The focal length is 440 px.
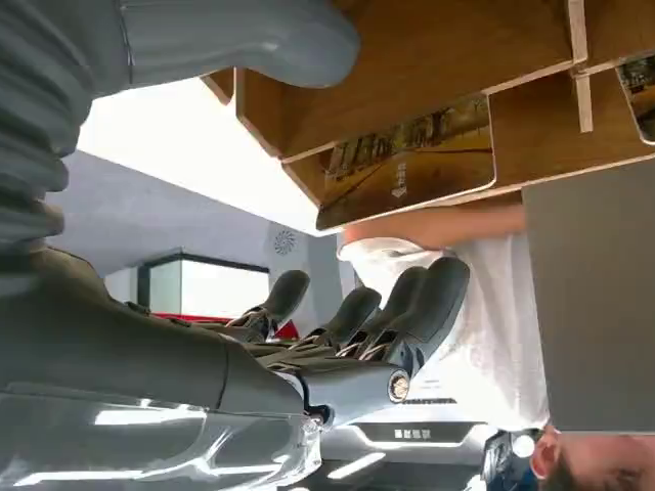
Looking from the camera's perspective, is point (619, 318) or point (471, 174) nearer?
point (471, 174)

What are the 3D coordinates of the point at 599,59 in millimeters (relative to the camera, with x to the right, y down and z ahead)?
(77, -53, 118)

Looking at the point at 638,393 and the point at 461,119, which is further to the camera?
the point at 638,393

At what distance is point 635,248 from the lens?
0.282 m

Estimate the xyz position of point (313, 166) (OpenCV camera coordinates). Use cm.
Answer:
(-0.5, -3.3, 18.4)

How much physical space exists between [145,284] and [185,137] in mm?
3750

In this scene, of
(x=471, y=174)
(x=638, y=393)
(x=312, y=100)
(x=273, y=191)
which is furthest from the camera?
(x=273, y=191)

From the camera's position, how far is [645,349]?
0.832 feet

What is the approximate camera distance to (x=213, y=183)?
50.0 cm

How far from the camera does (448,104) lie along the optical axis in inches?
5.53

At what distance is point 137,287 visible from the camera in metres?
3.849

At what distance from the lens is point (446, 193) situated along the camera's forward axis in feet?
0.391

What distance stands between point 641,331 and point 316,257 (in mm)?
1433

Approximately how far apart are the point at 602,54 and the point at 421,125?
55mm

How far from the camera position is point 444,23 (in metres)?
0.149

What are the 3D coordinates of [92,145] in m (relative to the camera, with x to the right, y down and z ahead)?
(-0.196, -0.084, 0.389)

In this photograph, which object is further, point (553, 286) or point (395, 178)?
point (553, 286)

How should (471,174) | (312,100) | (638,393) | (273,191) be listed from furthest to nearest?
(273,191), (638,393), (312,100), (471,174)

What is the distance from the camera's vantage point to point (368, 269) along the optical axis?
0.600 meters

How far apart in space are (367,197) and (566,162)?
7.1 cm

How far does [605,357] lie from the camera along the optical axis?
0.263 metres

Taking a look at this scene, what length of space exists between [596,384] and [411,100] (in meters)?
0.223

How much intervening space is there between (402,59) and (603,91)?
0.230 feet
